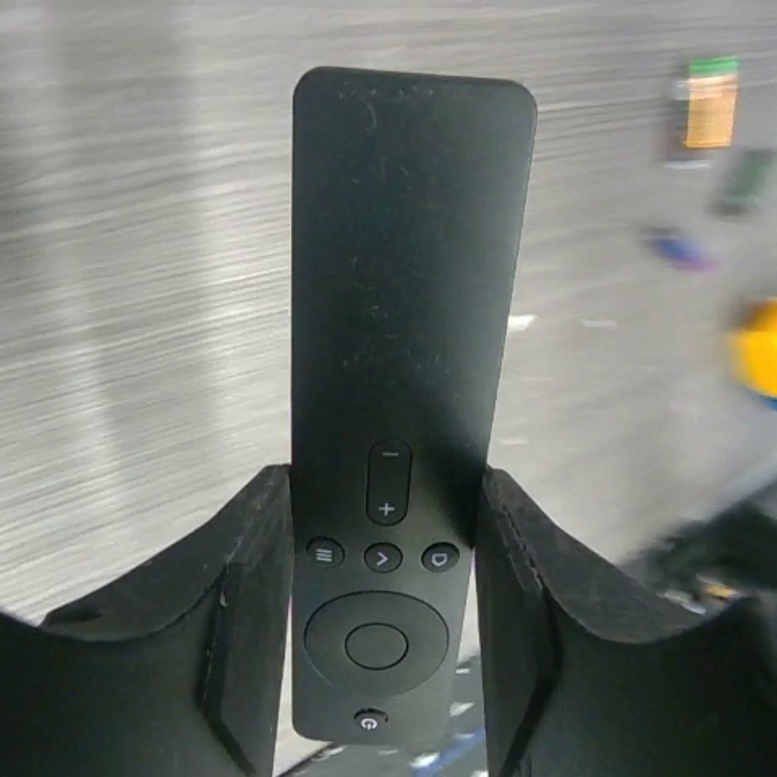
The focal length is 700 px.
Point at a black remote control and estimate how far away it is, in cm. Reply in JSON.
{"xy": [413, 144], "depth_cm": 11.4}
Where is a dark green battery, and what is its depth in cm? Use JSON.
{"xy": [756, 165], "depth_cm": 38.8}
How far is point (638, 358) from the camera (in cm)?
38.4
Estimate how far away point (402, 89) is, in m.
0.111
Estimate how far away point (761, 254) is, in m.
0.425
